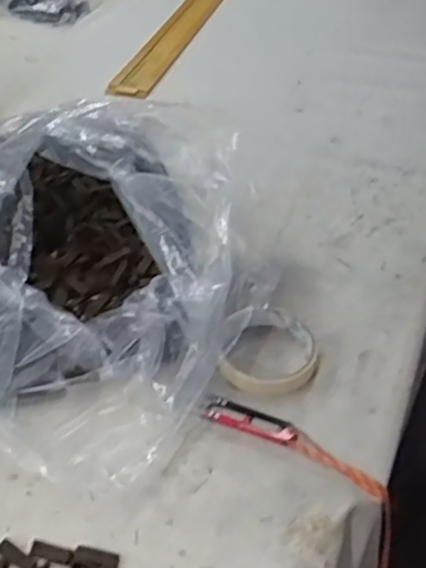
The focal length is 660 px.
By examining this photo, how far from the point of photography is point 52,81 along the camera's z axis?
969 millimetres

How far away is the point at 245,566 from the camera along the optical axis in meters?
0.453

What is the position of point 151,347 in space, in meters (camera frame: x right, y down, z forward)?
(-0.051, 0.052, 0.552)

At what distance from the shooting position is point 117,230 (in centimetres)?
66.4

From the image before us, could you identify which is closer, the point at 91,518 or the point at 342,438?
the point at 91,518

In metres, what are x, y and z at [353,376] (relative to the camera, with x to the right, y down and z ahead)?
(0.116, 0.076, 0.580)

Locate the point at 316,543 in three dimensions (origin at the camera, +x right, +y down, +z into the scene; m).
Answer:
(0.066, 0.168, 0.459)

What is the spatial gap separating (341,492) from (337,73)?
684 mm

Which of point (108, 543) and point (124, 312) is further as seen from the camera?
point (124, 312)

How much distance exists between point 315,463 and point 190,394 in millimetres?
112

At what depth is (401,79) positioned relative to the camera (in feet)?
3.178

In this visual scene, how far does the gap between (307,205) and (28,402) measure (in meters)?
0.384

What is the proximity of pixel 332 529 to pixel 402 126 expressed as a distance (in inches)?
22.93

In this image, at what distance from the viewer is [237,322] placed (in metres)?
0.603

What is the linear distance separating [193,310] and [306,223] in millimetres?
199

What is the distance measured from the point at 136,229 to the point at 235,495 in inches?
10.86

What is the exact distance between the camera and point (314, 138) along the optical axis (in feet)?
2.780

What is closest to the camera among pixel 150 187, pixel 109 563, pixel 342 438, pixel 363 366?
pixel 109 563

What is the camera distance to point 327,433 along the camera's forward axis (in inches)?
20.86

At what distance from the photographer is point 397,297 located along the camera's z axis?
25.22 inches

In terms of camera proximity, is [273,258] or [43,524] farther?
[273,258]

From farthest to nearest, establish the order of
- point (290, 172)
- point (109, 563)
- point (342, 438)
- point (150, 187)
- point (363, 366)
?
point (290, 172) > point (150, 187) > point (363, 366) > point (342, 438) > point (109, 563)

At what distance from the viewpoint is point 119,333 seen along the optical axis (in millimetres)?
571
